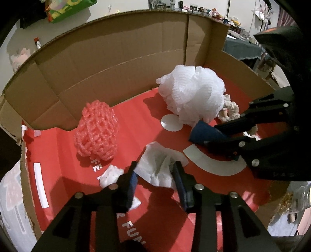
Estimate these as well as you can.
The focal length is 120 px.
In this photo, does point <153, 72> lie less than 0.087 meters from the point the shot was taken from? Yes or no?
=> No
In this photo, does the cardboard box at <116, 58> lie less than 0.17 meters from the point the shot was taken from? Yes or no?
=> Yes
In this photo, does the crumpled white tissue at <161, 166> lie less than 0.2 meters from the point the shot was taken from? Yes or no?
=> Yes
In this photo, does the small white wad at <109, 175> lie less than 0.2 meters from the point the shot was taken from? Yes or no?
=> Yes
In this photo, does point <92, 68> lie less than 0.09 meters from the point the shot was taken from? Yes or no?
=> No
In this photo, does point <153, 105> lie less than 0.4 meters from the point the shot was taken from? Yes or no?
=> Yes
